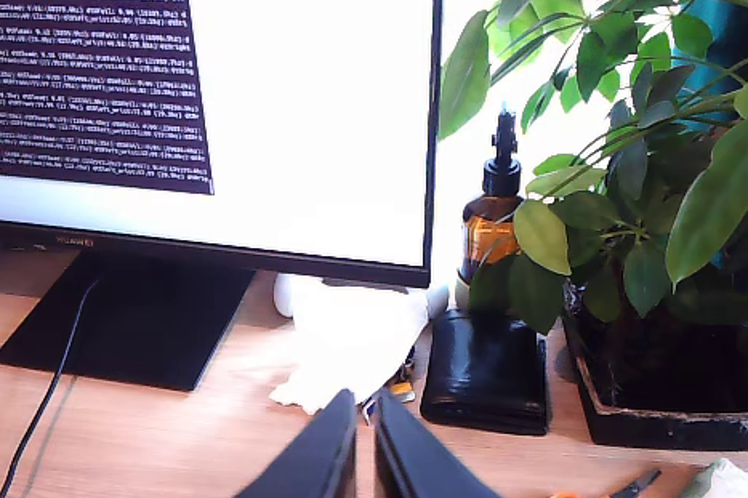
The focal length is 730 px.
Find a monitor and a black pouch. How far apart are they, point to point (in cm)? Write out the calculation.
Monitor: at (176, 66), depth ≈ 46.3 cm
Black pouch: at (487, 362), depth ≈ 56.6 cm
Offset in the image plane ≈ 29.7 cm
Depth offset = 56.6 - 46.3 = 10.3 cm
Total distance = √(offset in the image plane² + depth offset²) = √(29.7² + 10.3²) = 31.4 cm
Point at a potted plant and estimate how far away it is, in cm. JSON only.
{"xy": [689, 242], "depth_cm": 26.4}
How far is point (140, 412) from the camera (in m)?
0.572
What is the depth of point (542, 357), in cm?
58.5
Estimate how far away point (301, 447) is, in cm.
10.5
